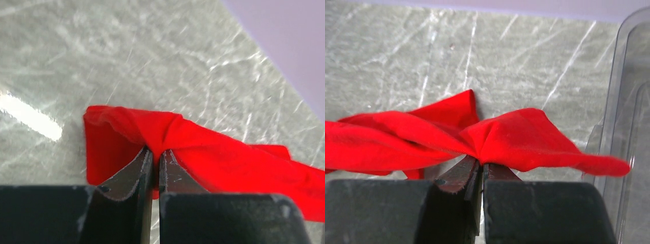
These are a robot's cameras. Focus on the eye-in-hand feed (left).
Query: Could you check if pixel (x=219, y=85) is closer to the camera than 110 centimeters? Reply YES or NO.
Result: YES
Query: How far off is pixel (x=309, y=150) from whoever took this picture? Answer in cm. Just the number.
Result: 61.5
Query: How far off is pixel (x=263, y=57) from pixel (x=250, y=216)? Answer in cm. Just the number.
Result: 60.3
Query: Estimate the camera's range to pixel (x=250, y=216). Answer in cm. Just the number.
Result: 3.1
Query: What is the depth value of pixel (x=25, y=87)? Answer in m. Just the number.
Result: 0.290
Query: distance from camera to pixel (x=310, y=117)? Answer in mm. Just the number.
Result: 639
